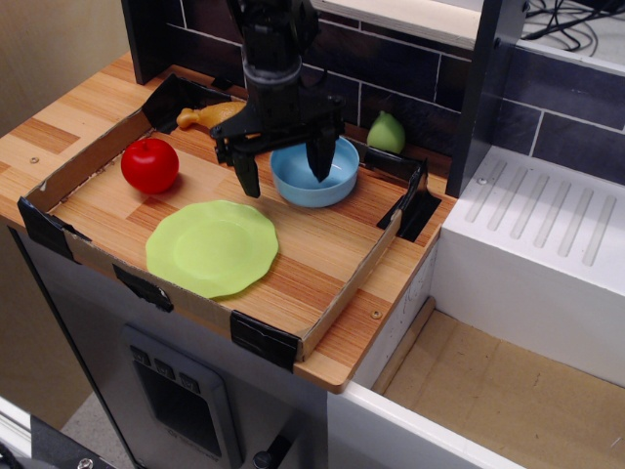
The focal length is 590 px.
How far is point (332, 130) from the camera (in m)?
0.45
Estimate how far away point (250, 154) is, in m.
0.44
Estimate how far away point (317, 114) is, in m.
0.44
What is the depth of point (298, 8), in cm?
35.2
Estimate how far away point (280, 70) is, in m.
0.39
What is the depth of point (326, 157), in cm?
46.9
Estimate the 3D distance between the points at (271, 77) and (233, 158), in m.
0.07
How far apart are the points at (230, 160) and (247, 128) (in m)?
0.03
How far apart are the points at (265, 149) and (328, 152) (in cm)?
5.0
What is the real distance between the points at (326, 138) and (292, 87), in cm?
6.5
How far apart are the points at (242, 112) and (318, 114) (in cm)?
5.7
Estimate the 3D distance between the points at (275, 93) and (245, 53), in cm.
3.9
